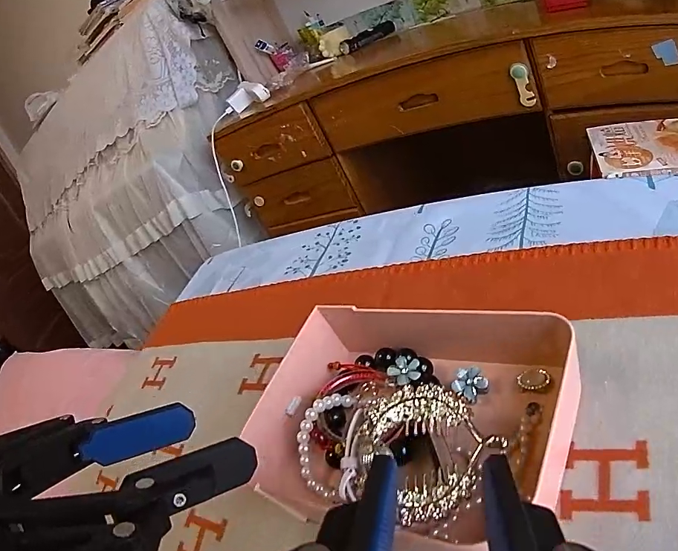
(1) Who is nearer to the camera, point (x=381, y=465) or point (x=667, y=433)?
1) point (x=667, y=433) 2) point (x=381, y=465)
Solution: 2
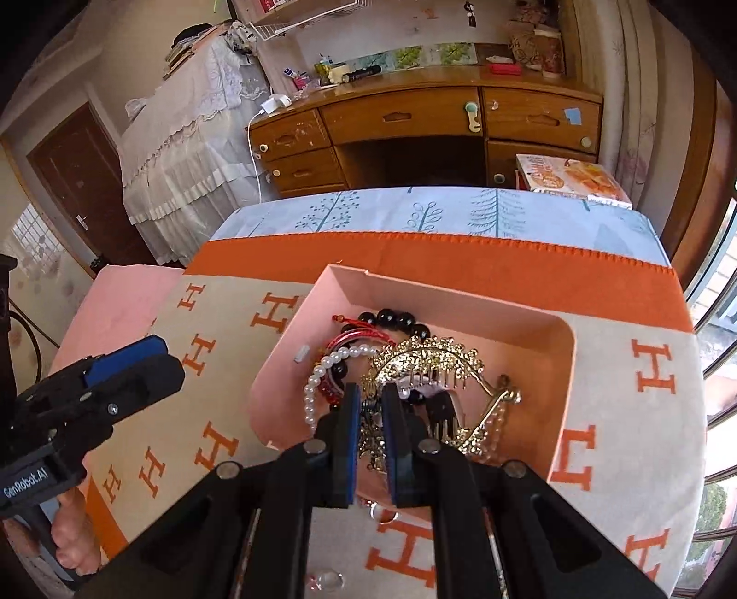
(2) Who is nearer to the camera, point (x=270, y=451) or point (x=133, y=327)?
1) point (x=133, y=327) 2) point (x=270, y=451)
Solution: 2
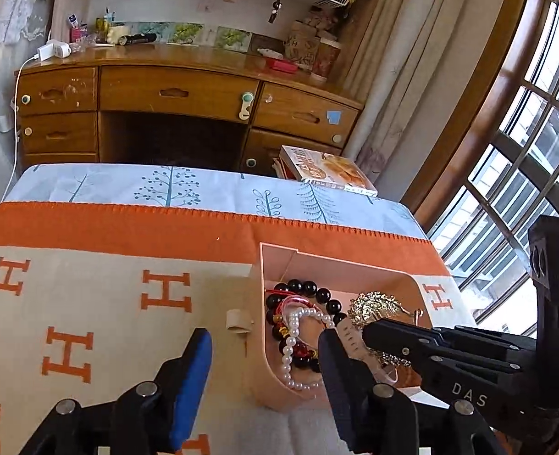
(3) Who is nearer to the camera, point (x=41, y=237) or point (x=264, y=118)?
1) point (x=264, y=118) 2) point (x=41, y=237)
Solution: 2
